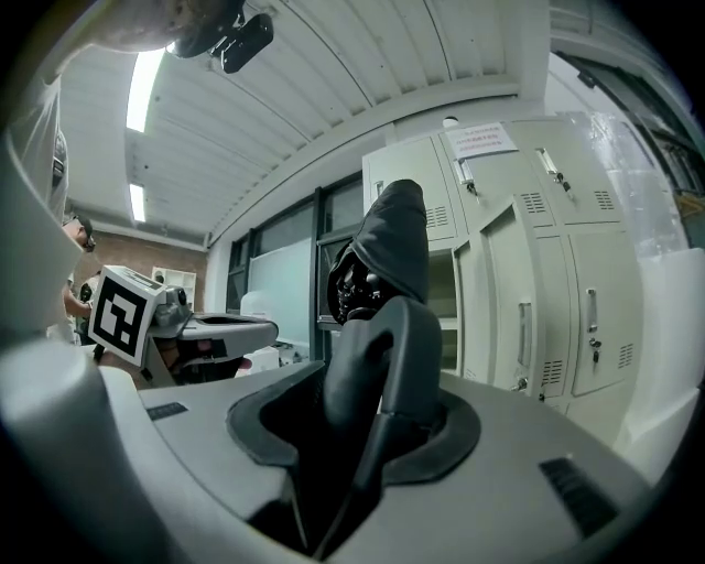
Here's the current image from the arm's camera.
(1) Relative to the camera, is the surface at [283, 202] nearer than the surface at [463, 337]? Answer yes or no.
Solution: no
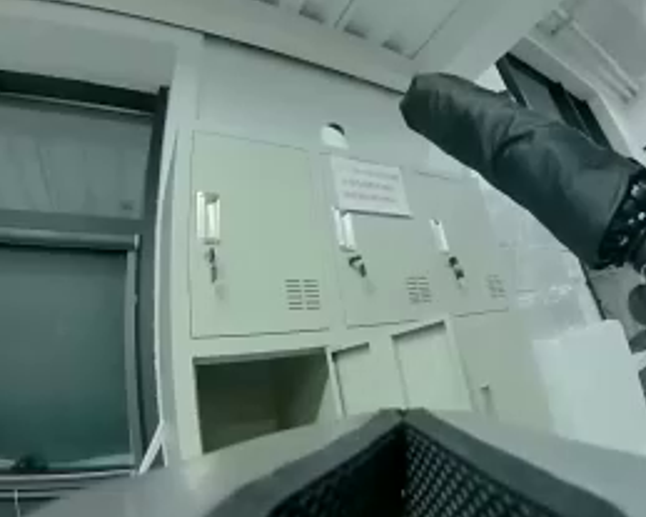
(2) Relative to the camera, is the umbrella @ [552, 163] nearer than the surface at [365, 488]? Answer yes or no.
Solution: no
